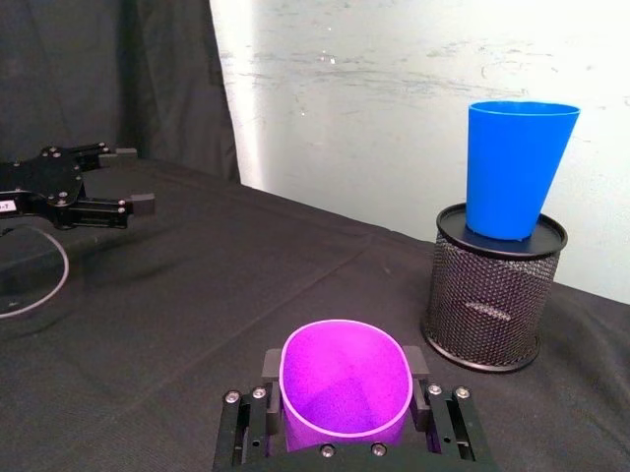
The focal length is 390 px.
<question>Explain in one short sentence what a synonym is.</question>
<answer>A synonym is a word that means the same or nearly the same as another word.</answer>
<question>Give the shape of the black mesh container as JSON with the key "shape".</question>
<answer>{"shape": "cylinder"}</answer>
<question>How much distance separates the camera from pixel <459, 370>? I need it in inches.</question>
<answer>10.9 inches.</answer>
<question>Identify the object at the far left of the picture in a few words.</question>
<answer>A black robot gripper</answer>
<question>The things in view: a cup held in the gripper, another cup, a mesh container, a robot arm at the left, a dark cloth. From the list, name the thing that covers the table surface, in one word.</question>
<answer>Cloth</answer>
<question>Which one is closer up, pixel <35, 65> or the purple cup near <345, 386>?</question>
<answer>The purple cup near <345, 386>.</answer>
